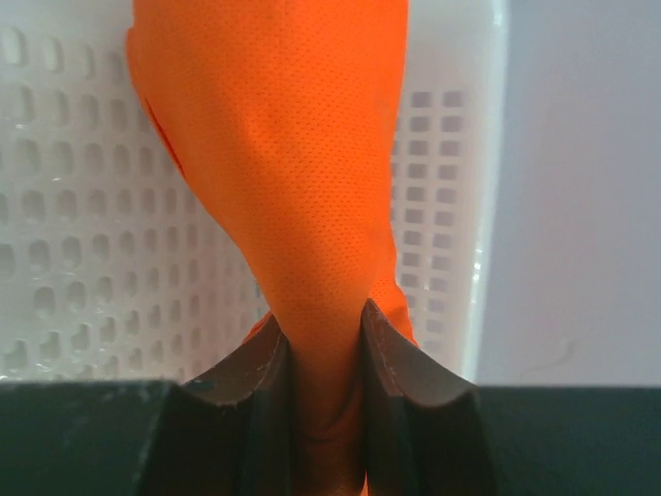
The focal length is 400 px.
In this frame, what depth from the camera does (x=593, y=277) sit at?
150mm

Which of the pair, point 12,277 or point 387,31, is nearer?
point 387,31

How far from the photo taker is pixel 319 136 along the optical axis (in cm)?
9.0

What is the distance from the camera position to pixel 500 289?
17.1 centimetres

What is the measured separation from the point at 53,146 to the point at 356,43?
12.1 cm

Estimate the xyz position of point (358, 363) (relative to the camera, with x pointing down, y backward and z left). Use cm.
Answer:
(3.1, -10.8, -0.7)

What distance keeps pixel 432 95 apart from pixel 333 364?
0.123 m

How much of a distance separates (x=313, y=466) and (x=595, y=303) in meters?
0.121

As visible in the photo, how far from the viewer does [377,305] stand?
0.129m

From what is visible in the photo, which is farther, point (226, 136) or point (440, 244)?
point (440, 244)

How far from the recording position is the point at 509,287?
0.553ft

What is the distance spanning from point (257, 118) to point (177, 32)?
0.025 m

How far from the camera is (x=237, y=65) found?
84 millimetres

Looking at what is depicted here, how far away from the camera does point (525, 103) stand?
0.153 metres

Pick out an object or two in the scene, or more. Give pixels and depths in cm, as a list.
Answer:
- t-shirt (300, 187): 9.0 cm

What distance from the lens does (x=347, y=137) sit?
3.70 inches

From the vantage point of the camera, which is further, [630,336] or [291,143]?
[630,336]

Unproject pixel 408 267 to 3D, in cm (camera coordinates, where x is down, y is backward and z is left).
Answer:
(0.8, -19.0, -3.6)
